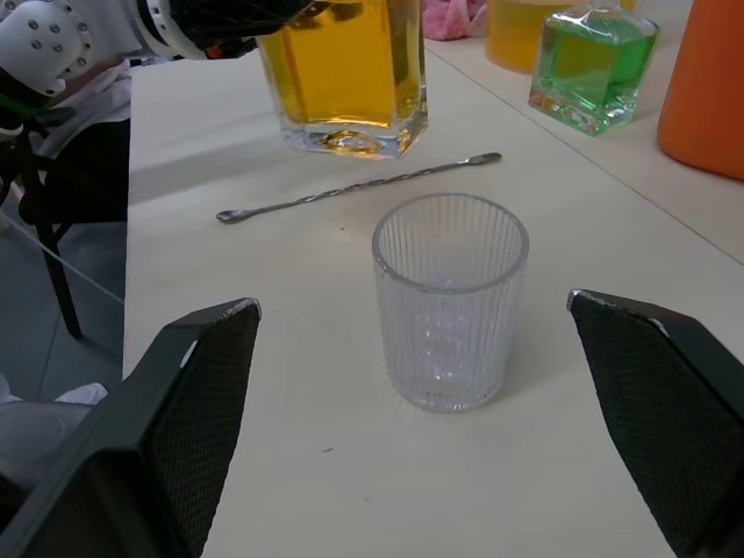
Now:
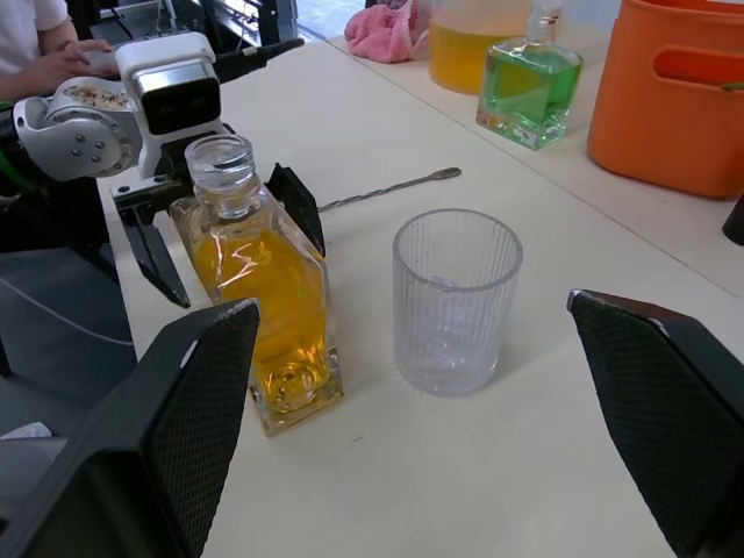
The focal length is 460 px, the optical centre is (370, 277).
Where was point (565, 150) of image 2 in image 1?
[630, 137]
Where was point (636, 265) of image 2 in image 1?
[700, 277]
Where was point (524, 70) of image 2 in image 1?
[587, 42]
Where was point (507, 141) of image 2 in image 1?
[562, 125]
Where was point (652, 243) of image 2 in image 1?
[726, 251]
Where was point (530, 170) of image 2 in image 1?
[584, 159]
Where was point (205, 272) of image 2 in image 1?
moved
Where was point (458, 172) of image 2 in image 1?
[498, 158]
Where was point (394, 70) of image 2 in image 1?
[448, 47]
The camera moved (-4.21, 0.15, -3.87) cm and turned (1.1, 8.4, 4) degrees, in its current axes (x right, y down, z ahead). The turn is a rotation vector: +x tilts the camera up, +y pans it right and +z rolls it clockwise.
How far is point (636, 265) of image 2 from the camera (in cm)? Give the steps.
Same point in image 1: (700, 277)
Lens distortion: small
Corrected for the turn = (700, 277) rotated by (-1.1, -8.4, -4) degrees = (607, 267)
Parallax in x = 607 - 636 = -29 px
Pixels from centre = 607 - 370 = 237 px
Depth = (focal length × move right - pixels from centre × move ahead) / parallax = (460 × (-4.21) - 237 × (-3.87)) / (-29) = (-1936.6 - (-917.19)) / (-29) = -1019.41 / (-29) = 35.2 cm
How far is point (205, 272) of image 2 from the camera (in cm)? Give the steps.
Same point in image 1: it moved, so can't triangulate
Depth by eye ≈ 20.9 cm
